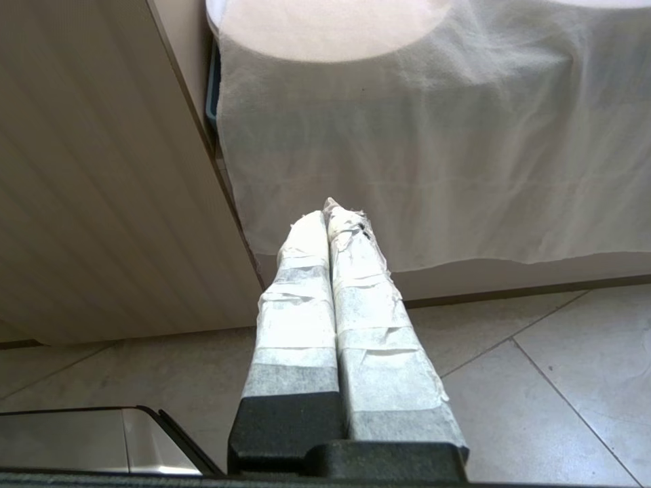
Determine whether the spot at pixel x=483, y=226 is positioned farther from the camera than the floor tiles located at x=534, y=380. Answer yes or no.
No

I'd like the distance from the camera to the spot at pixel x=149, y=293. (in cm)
Roughly 60.1 cm

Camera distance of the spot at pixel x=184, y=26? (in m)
Roughly 0.345 m

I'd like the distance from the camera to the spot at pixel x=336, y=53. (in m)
Roughly 0.371 m

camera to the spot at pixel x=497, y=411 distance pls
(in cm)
Roughly 65.7 cm

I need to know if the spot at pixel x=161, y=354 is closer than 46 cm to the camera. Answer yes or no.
No

